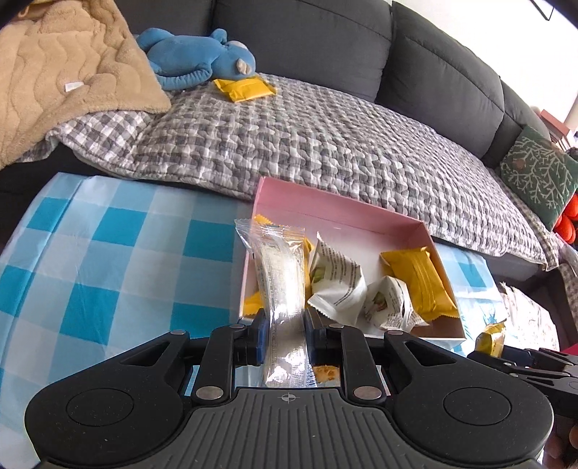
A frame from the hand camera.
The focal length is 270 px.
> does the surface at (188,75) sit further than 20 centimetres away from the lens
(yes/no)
yes
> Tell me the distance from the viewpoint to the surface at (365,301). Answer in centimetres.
26.5 centimetres
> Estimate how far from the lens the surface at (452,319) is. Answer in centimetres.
27.4 centimetres
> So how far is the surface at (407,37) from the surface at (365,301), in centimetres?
91.1 centimetres
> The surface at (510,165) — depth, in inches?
32.1 inches
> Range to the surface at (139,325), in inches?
8.3 inches
